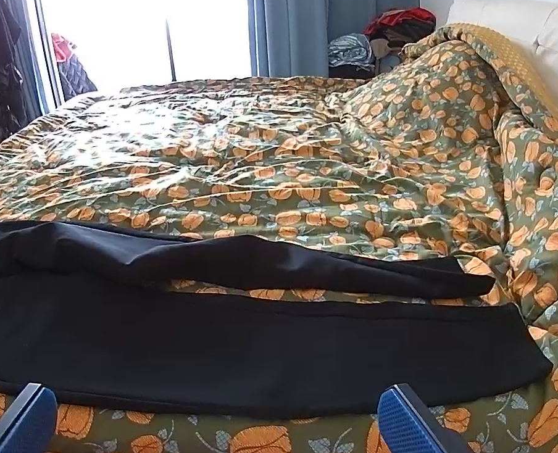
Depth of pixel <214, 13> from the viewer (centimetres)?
244.2
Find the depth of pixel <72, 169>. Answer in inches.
34.8
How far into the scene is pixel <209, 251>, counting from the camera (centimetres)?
48.4
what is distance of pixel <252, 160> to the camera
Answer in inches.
36.4
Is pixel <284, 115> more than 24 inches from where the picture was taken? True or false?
true
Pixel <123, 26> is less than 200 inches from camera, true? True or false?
true
